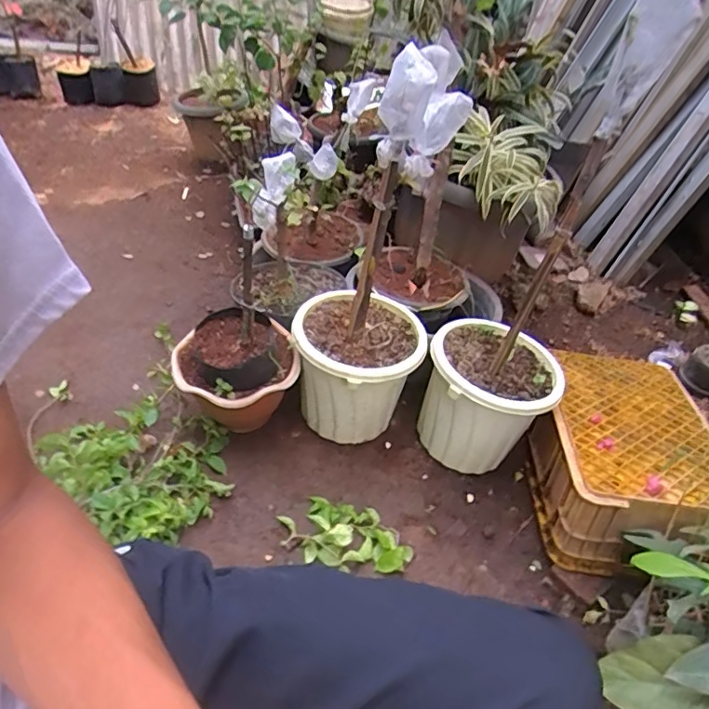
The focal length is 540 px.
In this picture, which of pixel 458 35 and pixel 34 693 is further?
pixel 458 35

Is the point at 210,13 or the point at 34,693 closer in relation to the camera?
the point at 34,693

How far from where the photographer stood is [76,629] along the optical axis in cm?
24.2

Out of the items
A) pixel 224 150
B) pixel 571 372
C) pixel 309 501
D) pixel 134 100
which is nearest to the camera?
pixel 309 501

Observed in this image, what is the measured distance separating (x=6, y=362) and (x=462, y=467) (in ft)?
3.263

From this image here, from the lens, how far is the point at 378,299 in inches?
46.56

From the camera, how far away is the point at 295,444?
1.162 meters

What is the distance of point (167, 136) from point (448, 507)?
197.6 centimetres

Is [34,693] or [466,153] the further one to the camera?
[466,153]

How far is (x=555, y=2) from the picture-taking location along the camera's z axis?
1.795m

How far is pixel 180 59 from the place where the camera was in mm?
2510

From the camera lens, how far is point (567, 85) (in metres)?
1.812

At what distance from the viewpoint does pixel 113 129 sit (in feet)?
7.723

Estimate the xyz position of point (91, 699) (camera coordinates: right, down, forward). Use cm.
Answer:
(-10.8, 14.2, 22.4)

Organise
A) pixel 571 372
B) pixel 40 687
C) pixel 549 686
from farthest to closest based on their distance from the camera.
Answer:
1. pixel 571 372
2. pixel 549 686
3. pixel 40 687

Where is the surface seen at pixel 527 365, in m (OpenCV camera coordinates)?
(0.357, 0.022, 1.124)

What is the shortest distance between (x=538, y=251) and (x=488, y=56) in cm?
67.9

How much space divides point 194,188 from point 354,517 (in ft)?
4.637

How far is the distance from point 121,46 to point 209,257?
143.5 cm

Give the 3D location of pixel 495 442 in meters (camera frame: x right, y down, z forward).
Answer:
(0.274, 0.171, 1.058)

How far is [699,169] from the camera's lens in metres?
1.802

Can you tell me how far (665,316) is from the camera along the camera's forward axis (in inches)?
69.19

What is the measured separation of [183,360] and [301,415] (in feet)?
0.890
